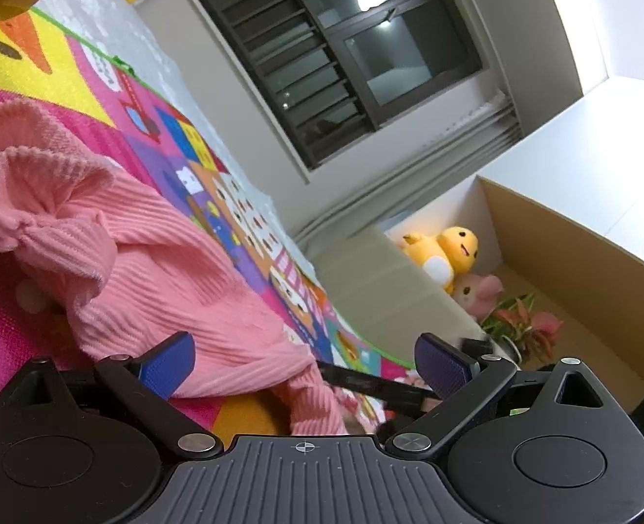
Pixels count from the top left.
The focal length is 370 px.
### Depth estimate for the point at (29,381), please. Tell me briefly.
About 6.7 cm.

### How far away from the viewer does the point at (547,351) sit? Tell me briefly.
90.3 cm or so.

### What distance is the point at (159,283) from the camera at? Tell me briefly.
It's 15.3 cm away.

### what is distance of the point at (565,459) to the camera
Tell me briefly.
Somewhere near 4.9 cm.

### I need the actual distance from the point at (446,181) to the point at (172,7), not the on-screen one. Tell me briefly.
Somewhere around 202.5 cm.

